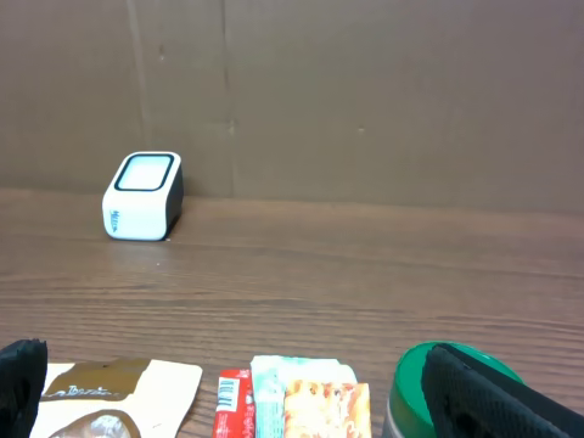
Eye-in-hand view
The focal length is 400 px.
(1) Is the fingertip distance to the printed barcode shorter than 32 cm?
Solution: Yep
